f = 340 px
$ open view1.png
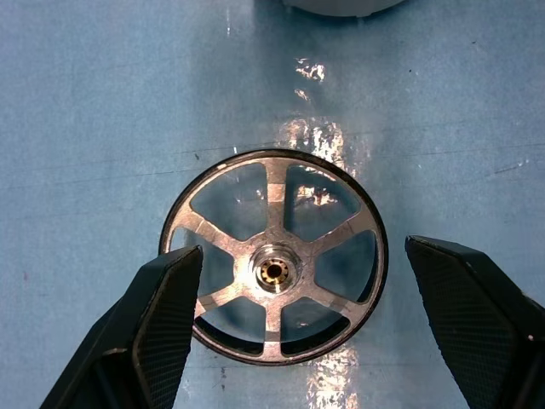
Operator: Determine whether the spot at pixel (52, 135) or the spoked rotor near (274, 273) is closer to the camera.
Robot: The spoked rotor near (274, 273).
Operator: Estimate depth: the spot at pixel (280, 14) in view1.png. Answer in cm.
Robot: 14.7cm.
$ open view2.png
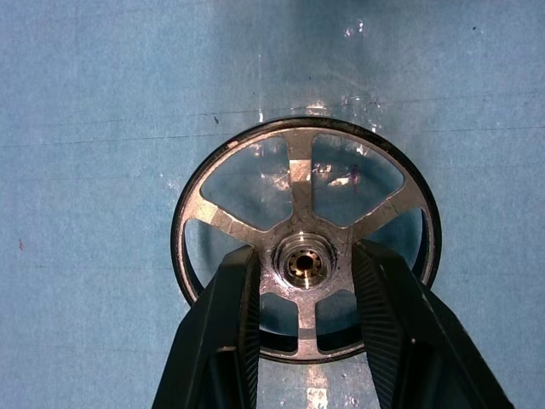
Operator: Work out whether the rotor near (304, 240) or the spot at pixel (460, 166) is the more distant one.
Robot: The spot at pixel (460, 166).
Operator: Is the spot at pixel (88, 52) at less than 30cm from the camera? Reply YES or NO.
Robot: YES.
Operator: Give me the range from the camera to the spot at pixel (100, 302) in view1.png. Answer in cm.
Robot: 15.5cm.
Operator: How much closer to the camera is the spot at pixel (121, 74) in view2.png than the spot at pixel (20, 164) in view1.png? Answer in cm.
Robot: 2.5cm.
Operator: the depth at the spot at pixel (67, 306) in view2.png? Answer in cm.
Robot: 14.3cm.
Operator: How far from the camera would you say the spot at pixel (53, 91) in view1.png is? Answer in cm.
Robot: 15.7cm.
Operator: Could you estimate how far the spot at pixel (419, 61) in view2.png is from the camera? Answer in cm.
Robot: 12.6cm.
